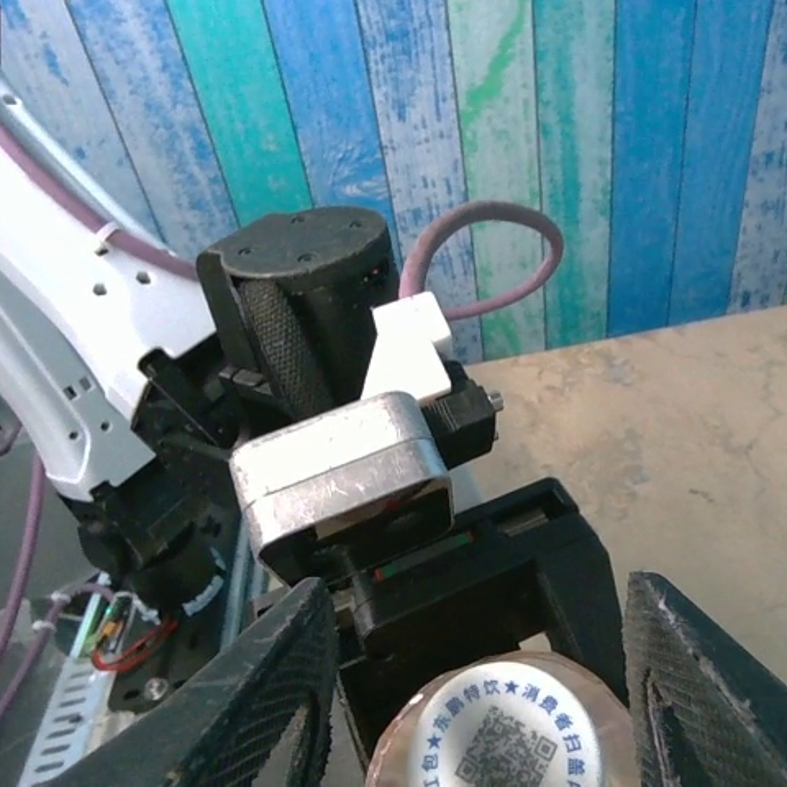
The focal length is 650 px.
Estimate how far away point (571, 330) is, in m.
0.82
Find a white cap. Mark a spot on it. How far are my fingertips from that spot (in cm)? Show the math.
Where the fingertips would meet: at (480, 608), depth: about 9.6 cm
White cap: at (505, 722), depth: about 10.4 cm
Ahead = object depth - fingertip depth = 10.4 - 9.6 = 0.8 cm
Right of the fingertips: about 0.4 cm
Down from the fingertips: about 2.1 cm
Total distance = sqrt(ahead^2 + right^2 + down^2) = sqrt(0.8^2 + 0.4^2 + 2.1^2) = 2.3 cm
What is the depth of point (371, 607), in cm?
17.1
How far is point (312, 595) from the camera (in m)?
0.08
